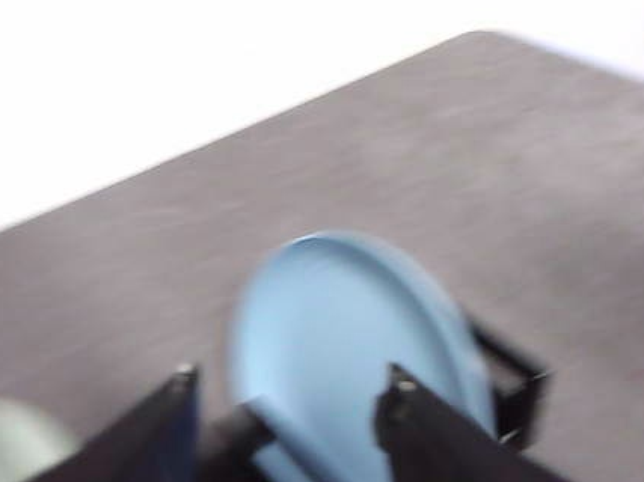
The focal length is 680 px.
Q: Give the pixel coordinates of the blue plate.
A: (325, 338)
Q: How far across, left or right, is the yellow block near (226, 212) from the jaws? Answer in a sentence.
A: There isn't a yellow block in this view.
